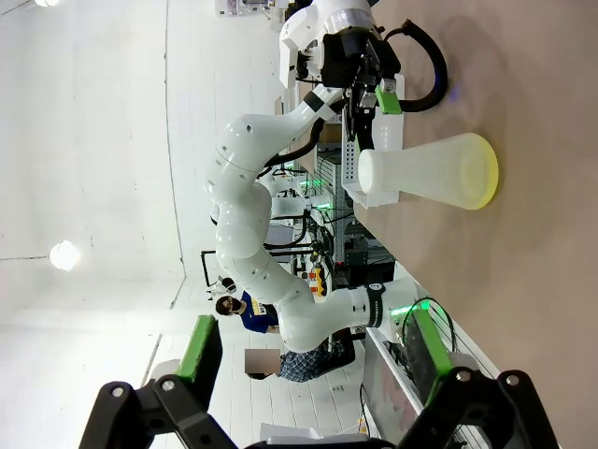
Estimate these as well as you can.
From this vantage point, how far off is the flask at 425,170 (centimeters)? 32.2
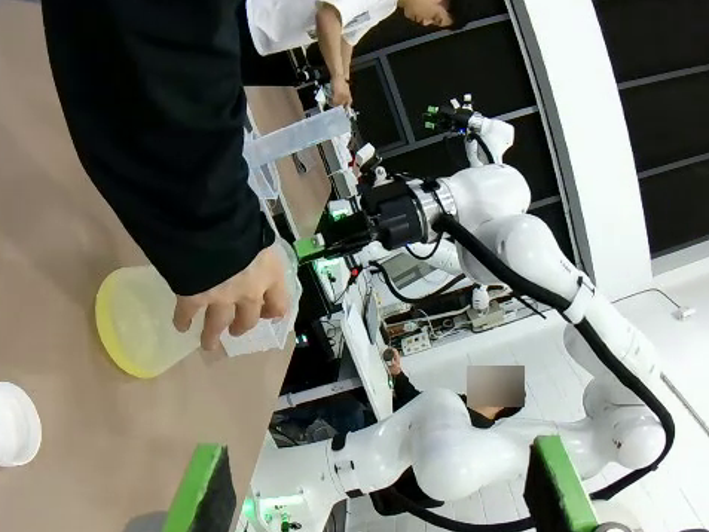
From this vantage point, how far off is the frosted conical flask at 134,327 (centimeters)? 48.8
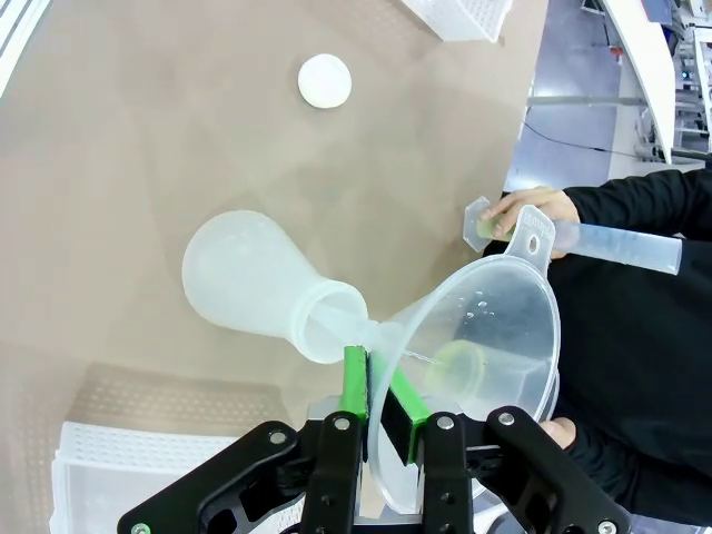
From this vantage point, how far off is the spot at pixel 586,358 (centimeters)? 51.4
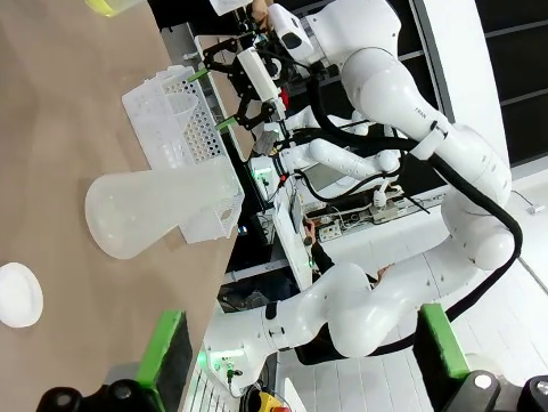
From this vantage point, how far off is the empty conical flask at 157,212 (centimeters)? 43.9
